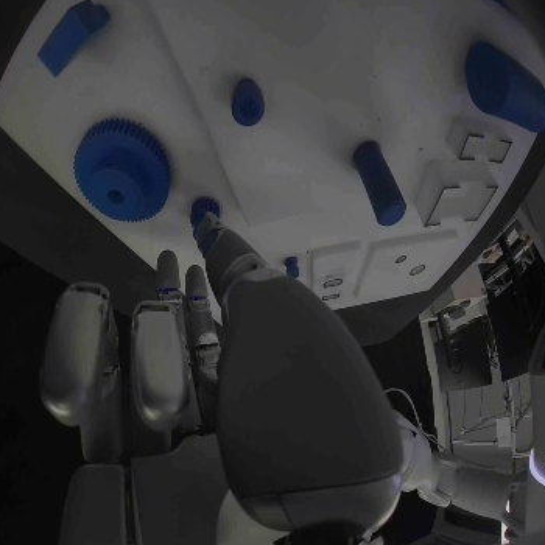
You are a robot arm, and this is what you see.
What's the depth of the surface at column 288, row 108 in this frame, in mm? Roughly is fine. Number only.
94
how far away is the toothed blue gear @ column 116, row 165 from the camera in this shot
[mm] Roughly is fine. Number only.
87
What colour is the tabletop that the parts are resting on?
The tabletop is white.
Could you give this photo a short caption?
A robotic hand reaches toward parts laid out on a table.
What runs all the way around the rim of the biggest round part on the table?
Small, evenly spaced teeth
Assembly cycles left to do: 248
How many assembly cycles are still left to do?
There are 248 assembly cycles left to do.
